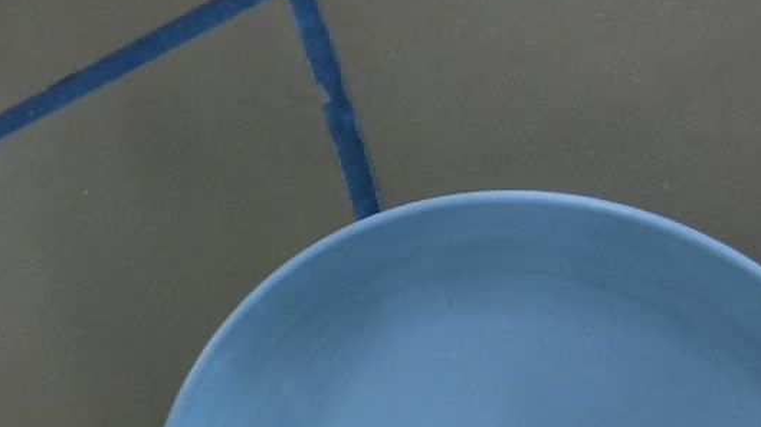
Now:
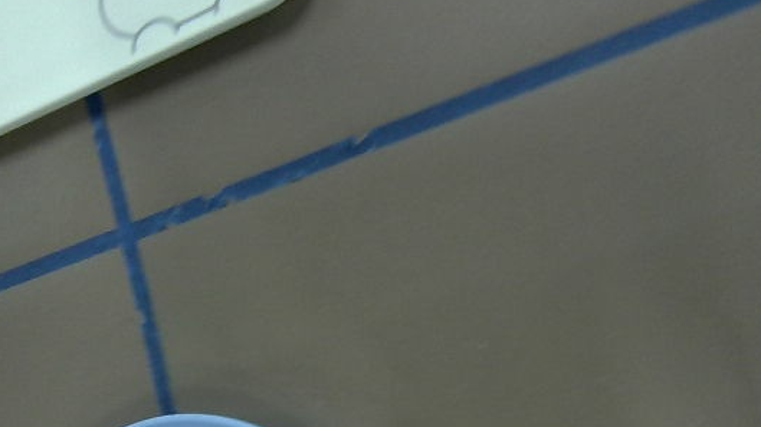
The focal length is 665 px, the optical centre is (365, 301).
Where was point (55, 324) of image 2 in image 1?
[267, 80]
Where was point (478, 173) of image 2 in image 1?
out of view
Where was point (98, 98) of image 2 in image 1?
out of view
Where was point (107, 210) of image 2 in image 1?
out of view
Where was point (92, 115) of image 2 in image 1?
out of view
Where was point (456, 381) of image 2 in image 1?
out of view
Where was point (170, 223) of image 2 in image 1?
out of view
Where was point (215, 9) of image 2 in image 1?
out of view
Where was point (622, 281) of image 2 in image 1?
out of view
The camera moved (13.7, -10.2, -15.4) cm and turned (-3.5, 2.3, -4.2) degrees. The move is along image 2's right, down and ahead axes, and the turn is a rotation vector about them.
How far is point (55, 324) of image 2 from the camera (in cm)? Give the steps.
Match in image 1: (267, 80)
Lens distortion: small
With the camera's turn undone = (267, 80) rotated by (3.5, -2.3, 4.2) degrees = (255, 24)
Parallax in y = 24 − 324 = -300 px
Pixels from centre = 24 − 301 = -277 px
Depth = (focal length × move down − pixels from centre × move ahead) ÷ parallax = (665 × (-10.2) − (-277) × (-15.4)) ÷ (-300) = (-6783 − 4265.8) ÷ (-300) = -11048.8 ÷ (-300) = 36.8 cm
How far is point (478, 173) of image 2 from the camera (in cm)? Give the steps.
Match in image 1: out of view, so can't triangulate
Estimated depth ≈ 30.5 cm
